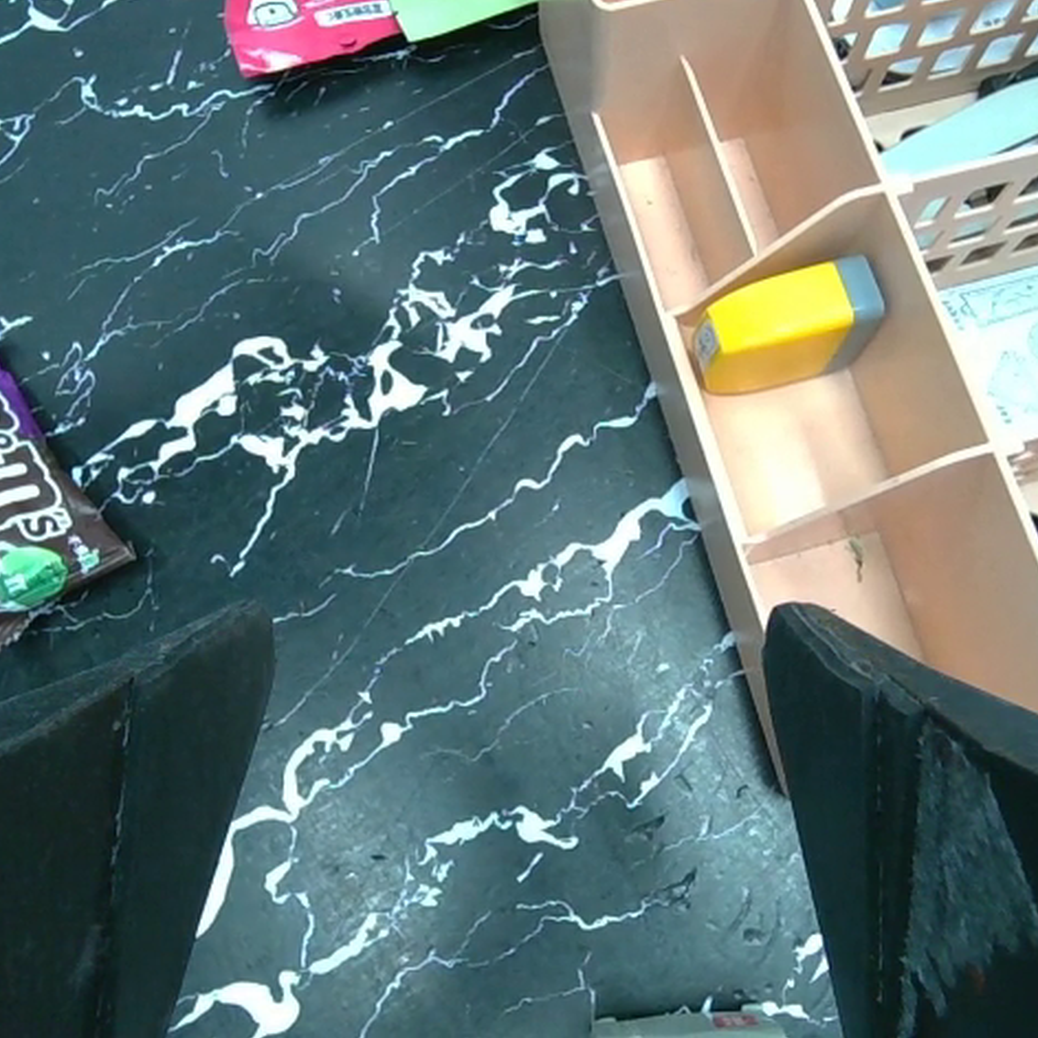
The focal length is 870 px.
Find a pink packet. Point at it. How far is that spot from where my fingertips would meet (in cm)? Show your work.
Where the fingertips would meet: at (519, 618), depth ≈ 14.9 cm
Pink packet: at (284, 27), depth ≈ 34.3 cm
Ahead = object depth - fingertip depth = 34.3 - 14.9 = 19.4 cm
Right of the fingertips ≈ -10.5 cm
Down from the fingertips ≈ -21.4 cm
Total distance = sqrt(ahead^2 + right^2 + down^2) = sqrt(19.4^2 + (-10.5)^2 + (-21.4)^2) = 30.7 cm
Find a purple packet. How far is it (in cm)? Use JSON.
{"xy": [20, 539], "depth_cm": 27.8}
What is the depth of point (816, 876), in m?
0.12
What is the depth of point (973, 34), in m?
0.31
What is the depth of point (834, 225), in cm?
25.1
